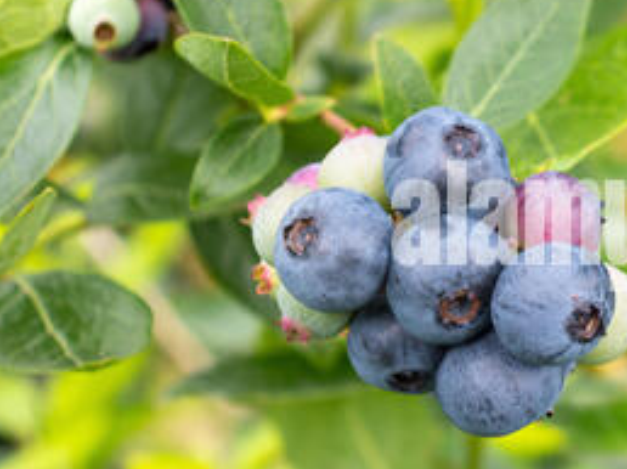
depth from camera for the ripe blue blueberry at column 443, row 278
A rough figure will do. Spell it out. seventeen centimetres
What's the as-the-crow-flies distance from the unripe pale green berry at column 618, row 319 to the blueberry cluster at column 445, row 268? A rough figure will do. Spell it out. three centimetres
